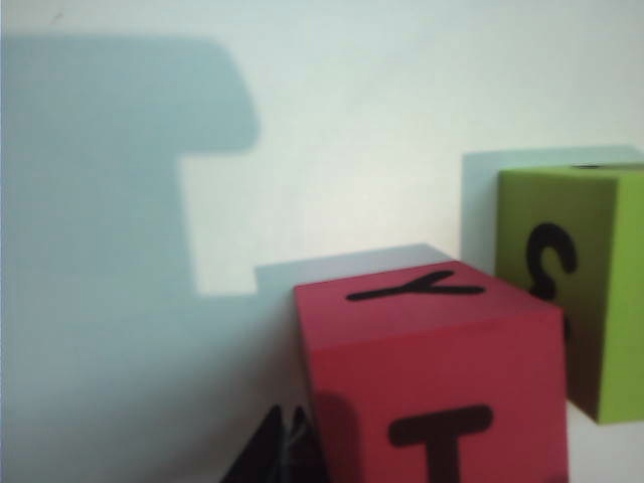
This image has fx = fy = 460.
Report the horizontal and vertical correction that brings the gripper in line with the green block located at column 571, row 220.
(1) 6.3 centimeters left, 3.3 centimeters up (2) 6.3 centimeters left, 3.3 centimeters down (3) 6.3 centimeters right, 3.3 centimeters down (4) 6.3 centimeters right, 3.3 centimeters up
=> (4) 6.3 centimeters right, 3.3 centimeters up
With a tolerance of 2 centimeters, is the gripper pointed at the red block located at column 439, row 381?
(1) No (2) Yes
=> (1) No
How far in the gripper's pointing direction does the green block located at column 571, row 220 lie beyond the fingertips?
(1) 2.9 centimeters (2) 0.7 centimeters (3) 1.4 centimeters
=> (1) 2.9 centimeters
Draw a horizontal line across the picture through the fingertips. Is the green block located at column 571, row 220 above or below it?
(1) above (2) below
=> (1) above
